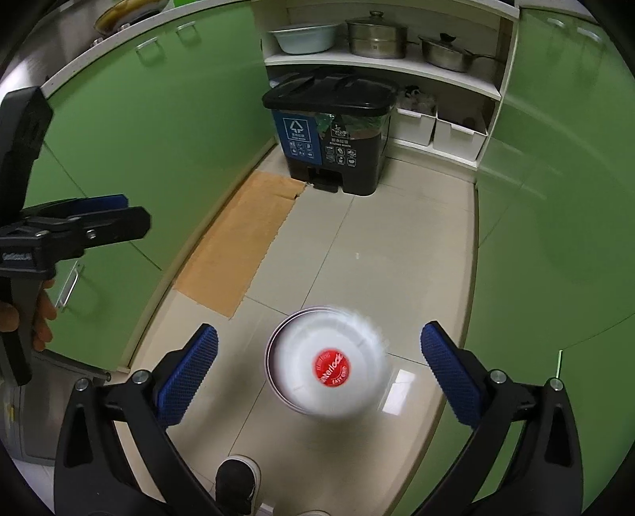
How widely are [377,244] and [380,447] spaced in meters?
0.603

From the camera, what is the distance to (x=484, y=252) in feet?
1.911

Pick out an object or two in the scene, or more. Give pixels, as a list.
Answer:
- red sticker (330, 367)

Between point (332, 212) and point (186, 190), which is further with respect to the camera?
point (332, 212)

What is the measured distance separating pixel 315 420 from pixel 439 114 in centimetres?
128.7

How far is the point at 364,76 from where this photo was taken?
2.248 feet

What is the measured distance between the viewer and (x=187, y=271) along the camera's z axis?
79.0cm

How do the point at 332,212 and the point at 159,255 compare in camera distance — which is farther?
the point at 332,212

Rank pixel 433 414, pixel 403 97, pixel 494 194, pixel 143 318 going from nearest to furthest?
pixel 433 414
pixel 494 194
pixel 143 318
pixel 403 97

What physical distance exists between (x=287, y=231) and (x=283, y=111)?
402mm

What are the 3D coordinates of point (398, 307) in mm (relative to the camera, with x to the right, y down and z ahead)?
(229, 142, 653)

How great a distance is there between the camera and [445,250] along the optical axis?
0.725m

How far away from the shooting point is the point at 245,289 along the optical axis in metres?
0.735

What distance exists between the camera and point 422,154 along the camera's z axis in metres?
0.892

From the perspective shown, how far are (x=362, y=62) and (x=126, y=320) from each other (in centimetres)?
118.8

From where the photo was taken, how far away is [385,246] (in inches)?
29.88

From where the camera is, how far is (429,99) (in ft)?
2.692

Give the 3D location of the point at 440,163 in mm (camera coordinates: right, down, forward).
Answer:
(518, -395, 883)
